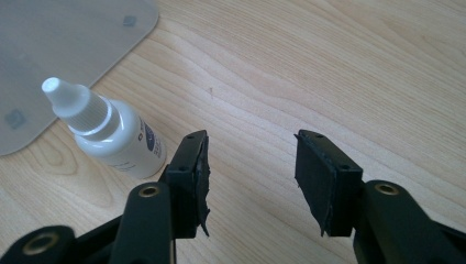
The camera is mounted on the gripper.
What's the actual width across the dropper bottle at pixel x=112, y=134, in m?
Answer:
0.028
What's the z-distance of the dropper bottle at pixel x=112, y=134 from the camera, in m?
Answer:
0.109
